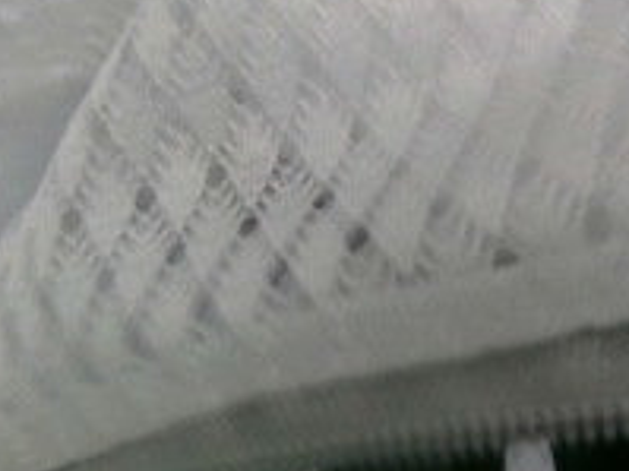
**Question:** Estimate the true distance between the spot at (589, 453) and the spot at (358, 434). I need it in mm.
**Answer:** They're about 26 millimetres apart.

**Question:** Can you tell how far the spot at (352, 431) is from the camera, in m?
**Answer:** I'd estimate 0.070 metres.

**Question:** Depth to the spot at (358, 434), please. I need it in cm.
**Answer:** Its depth is about 7.0 centimetres.

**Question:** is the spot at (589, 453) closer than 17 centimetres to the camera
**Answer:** yes

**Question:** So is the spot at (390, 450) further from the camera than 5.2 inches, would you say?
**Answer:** no

